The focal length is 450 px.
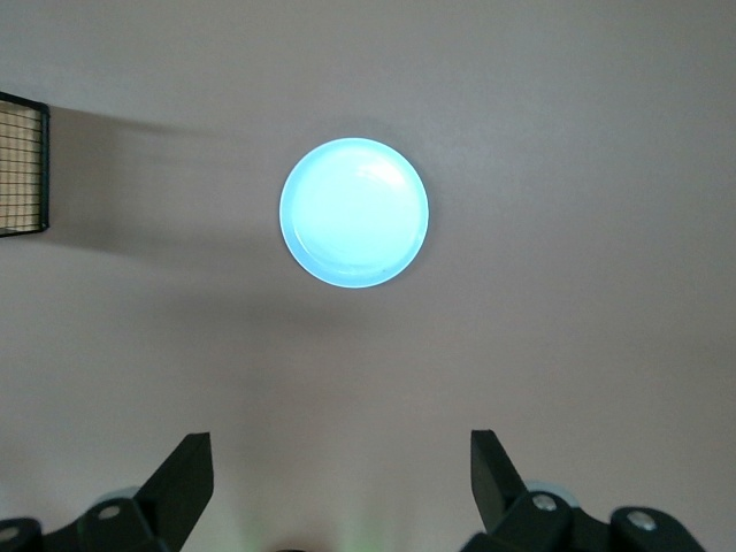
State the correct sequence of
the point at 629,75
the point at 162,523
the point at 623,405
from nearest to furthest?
1. the point at 162,523
2. the point at 629,75
3. the point at 623,405

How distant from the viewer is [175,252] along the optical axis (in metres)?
0.579

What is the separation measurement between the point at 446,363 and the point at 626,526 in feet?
1.699

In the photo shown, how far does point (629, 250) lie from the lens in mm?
571

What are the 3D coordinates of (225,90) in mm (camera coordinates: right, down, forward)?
(-176, -228, 538)

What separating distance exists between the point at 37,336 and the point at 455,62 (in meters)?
0.657

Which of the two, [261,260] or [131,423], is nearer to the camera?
[261,260]

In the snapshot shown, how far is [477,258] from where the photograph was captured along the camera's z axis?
1.891ft

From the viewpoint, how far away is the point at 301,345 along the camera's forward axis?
603 millimetres

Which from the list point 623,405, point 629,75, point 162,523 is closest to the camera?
point 162,523

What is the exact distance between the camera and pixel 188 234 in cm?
57.4

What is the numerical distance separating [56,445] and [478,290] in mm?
639

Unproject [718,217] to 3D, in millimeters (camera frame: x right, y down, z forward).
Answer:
(442, -76, 561)

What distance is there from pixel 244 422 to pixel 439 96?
50.7 centimetres

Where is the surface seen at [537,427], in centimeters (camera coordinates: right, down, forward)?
(23.5, 21.0, 62.3)

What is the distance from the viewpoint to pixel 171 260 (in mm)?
581

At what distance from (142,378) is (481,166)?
53.8 cm

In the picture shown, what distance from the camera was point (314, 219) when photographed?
567 millimetres

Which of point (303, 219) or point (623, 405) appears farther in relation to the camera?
point (623, 405)

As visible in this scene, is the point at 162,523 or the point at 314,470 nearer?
the point at 162,523

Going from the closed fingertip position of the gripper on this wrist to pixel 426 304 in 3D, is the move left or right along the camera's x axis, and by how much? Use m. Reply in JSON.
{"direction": "right", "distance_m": 0.084}

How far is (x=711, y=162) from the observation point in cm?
54.8

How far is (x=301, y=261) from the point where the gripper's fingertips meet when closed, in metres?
0.420

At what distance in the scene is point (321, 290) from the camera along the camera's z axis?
1.929ft

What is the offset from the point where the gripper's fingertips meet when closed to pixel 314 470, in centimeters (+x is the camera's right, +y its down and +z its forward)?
(-7.1, 22.0, 47.7)

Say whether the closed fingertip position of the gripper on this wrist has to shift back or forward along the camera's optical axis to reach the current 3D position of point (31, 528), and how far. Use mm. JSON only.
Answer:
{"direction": "back", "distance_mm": 64}

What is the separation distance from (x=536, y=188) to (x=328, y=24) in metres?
0.320
